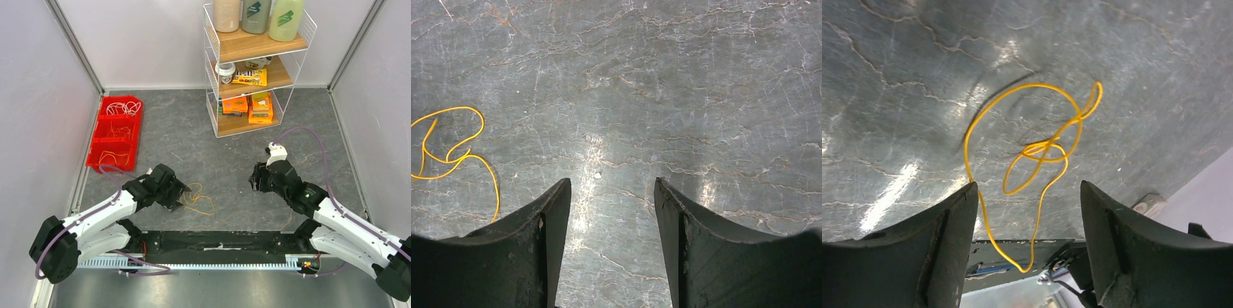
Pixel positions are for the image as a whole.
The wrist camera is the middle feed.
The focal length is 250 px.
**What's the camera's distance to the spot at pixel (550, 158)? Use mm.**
~275mm

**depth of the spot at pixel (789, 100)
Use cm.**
~21.8cm

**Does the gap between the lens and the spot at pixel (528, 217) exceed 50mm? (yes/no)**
yes

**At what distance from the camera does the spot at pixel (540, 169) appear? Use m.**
~0.278m

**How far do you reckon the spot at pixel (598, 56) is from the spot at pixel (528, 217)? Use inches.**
~8.5in

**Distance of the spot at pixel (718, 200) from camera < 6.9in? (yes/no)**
no

